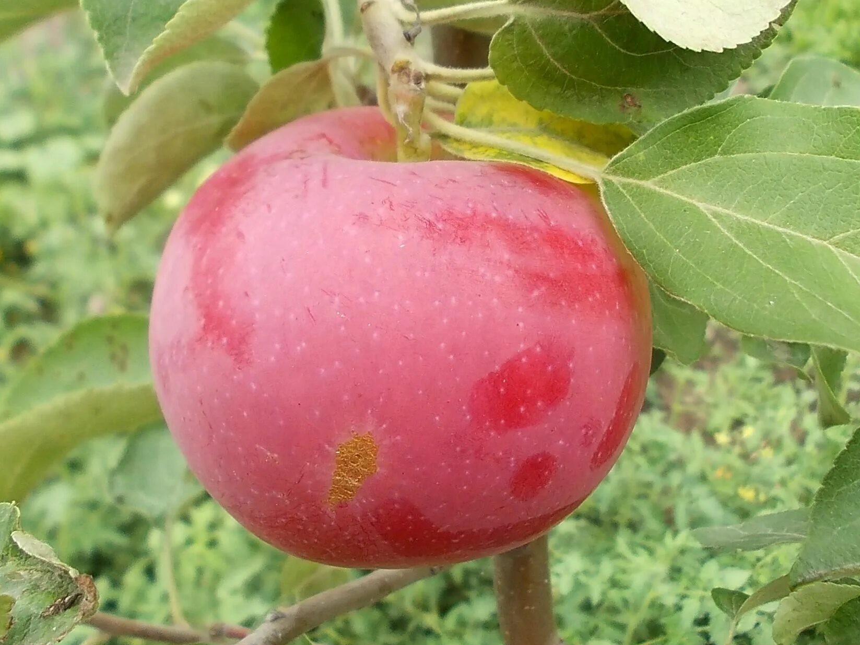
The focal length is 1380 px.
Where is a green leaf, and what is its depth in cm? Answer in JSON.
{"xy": [595, 42], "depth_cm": 22.6}
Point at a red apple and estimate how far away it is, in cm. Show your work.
Location: (395, 348)
Edges: (155, 292), (638, 399)
Span in the image = √((638 - 155)² + (399 - 292)²) = 495 px
True span ≈ 7.7 cm
Distance = focal length · true span / span in the image = 1380 · 7.7 / 495 = 21.5 cm
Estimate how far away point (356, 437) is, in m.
0.209
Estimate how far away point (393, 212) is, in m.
0.213
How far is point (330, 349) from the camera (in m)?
0.208
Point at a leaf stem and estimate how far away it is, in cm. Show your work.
Location: (510, 147)
Edges: (424, 119), (602, 173)
Span in the image = √((602 - 424)² + (173 - 119)²) = 186 px
True span ≈ 3.1 cm
Distance = focal length · true span / span in the image = 1380 · 3.1 / 186 = 23.0 cm
